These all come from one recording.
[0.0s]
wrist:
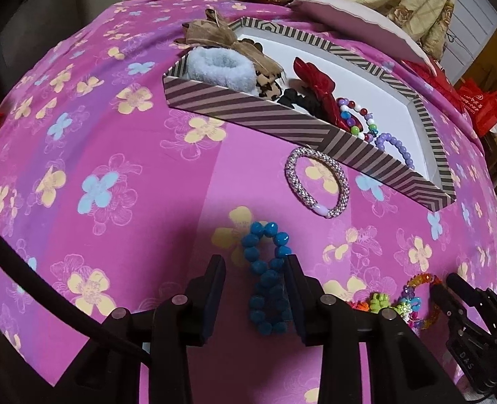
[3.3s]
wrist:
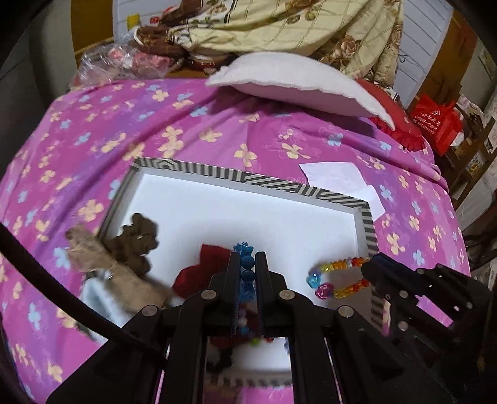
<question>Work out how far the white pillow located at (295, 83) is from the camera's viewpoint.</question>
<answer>283 mm</answer>
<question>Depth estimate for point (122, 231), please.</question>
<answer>182 mm</answer>
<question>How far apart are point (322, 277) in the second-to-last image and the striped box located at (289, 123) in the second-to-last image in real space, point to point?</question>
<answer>121 mm</answer>
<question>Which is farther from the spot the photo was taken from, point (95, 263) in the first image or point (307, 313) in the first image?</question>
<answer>point (95, 263) in the first image</answer>
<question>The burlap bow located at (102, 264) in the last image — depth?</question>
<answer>138 mm</answer>
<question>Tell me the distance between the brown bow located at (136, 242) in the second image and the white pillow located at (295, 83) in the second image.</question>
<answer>348 mm</answer>
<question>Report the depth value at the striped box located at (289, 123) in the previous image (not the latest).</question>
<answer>156 mm</answer>
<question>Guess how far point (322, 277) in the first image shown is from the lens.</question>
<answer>134 mm</answer>
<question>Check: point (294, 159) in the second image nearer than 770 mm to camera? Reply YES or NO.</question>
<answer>YES</answer>
